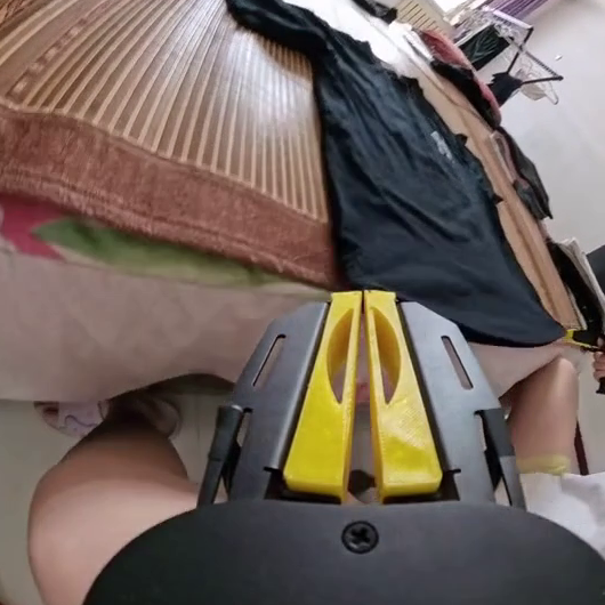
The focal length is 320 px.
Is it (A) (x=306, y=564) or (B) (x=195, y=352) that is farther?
(B) (x=195, y=352)

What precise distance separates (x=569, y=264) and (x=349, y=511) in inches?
69.65

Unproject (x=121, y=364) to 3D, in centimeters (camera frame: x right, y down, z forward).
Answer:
(-15.0, 5.1, 24.3)

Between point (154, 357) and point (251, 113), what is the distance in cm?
27.6

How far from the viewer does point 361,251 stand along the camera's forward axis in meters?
0.348

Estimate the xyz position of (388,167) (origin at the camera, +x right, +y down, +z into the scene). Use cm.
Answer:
(13.9, -22.8, 49.5)

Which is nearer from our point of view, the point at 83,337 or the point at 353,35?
the point at 83,337

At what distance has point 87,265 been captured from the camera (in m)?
0.196

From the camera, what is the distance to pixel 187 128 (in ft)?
0.859

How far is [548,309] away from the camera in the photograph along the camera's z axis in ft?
2.693

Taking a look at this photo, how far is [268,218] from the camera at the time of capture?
0.927 feet

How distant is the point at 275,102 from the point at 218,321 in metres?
0.297

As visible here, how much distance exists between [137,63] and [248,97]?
0.137 m

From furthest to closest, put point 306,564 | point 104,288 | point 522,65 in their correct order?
point 522,65 > point 104,288 > point 306,564

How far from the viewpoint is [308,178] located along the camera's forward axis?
35.3cm

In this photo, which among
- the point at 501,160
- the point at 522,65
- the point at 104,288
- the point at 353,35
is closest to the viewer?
the point at 104,288

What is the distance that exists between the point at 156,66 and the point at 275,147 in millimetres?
159

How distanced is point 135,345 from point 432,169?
661mm

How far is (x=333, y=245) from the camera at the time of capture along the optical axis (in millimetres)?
330

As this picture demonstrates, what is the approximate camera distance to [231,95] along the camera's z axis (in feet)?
1.050

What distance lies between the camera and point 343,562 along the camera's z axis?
0.043 metres

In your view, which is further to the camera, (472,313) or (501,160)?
(501,160)

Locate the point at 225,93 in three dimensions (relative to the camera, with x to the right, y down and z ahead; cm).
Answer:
(-9.5, -23.3, 31.5)
